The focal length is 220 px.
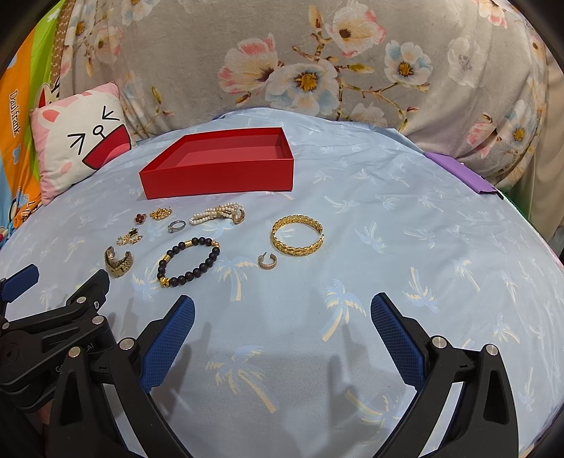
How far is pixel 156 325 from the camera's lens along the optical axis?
7.7cm

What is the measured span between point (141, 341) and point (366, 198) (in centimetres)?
32.4

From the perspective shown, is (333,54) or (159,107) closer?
(333,54)

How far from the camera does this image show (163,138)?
21.75 inches

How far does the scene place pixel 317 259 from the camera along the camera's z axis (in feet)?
0.69

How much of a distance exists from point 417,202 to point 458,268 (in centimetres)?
15.4

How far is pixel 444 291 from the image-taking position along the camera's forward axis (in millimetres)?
173

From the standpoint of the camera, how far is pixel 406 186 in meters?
0.36

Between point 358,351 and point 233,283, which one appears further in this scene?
point 233,283

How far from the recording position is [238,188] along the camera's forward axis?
31.0 cm

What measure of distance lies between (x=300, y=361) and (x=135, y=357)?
0.352 feet

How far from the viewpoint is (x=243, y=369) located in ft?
0.41

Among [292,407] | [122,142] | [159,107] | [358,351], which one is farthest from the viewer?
[159,107]

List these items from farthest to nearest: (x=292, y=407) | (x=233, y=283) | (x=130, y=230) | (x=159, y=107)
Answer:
(x=159, y=107) > (x=130, y=230) > (x=233, y=283) > (x=292, y=407)

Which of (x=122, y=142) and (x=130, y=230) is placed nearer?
(x=130, y=230)

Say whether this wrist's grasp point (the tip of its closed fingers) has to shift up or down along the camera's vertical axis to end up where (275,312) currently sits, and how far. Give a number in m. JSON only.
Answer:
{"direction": "down", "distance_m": 0.023}

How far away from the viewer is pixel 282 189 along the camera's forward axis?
31.7 centimetres

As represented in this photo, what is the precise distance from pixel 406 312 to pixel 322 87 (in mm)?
623

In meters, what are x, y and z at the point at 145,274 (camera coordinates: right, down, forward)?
(-0.139, 0.038, 0.185)

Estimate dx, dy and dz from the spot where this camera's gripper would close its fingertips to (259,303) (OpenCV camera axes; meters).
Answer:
(-0.021, 0.017, 0.040)

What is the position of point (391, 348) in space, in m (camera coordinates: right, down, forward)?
(0.050, 0.052, 0.083)

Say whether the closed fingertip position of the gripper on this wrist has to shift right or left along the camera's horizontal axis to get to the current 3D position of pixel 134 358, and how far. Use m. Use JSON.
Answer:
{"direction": "left", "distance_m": 0.056}

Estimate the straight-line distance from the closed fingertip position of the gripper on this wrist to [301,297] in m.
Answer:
0.05

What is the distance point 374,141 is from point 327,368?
55.8cm

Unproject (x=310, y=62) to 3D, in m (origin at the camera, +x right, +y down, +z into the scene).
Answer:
(0.073, -0.484, 0.460)

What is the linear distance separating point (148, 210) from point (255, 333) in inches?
9.84

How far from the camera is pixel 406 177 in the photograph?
1.329ft
